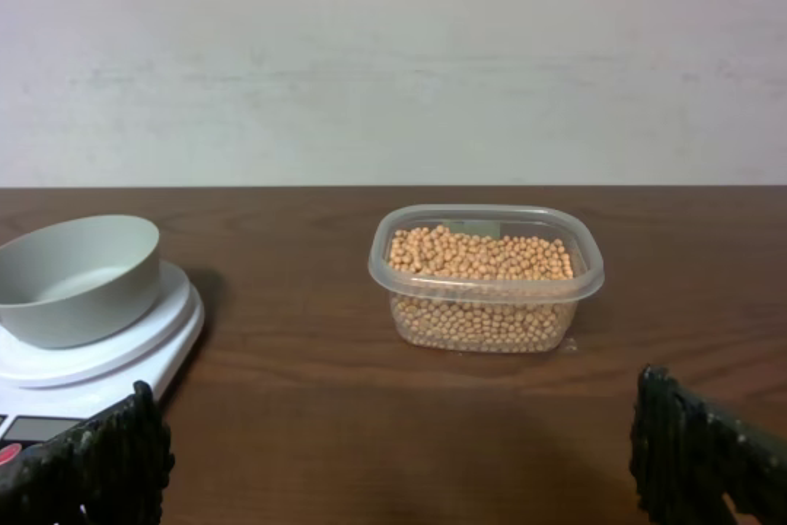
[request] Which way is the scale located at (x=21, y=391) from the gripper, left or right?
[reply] left
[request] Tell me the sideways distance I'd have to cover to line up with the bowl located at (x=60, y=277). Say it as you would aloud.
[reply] left twenty-six centimetres
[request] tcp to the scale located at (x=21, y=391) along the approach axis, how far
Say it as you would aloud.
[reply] seventeen centimetres
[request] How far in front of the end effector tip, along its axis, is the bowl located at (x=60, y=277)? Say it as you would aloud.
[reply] twenty-six centimetres
